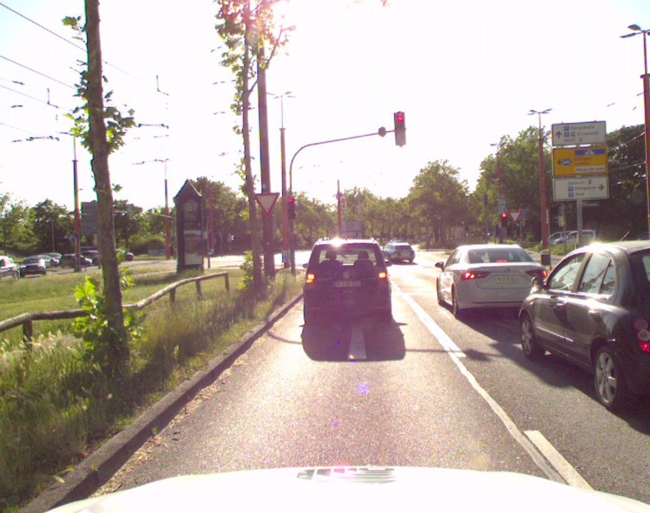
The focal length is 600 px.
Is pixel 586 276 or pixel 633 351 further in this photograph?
pixel 586 276

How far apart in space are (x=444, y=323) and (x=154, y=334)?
549 centimetres

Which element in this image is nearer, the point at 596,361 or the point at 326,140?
the point at 596,361

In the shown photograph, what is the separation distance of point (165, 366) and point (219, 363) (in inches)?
29.8

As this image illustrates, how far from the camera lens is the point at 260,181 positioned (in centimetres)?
1590

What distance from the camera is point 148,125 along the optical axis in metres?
18.6

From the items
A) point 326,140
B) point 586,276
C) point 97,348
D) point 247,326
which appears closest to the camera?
point 586,276

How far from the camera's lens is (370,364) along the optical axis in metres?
7.55

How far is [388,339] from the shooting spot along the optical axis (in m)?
9.51

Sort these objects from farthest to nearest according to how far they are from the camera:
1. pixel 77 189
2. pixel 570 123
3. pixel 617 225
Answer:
pixel 617 225 → pixel 77 189 → pixel 570 123

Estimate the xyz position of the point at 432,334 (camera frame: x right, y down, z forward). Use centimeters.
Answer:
(177, 124, 978)

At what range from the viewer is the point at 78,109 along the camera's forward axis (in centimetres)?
682

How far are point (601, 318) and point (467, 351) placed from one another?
294cm

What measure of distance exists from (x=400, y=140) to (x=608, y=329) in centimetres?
1524

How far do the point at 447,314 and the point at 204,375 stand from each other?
6.69 meters

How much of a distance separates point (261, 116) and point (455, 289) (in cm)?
883

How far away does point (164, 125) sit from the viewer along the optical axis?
60.8ft

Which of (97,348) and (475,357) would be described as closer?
(97,348)

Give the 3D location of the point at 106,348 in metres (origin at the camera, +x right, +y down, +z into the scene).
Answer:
(-2.42, 1.00, 6.70)

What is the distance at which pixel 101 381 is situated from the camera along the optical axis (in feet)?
20.0

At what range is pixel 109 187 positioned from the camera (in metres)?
6.84

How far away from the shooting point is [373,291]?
36.8 ft

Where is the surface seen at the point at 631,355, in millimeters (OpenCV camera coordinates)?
(2639, 835, 5114)
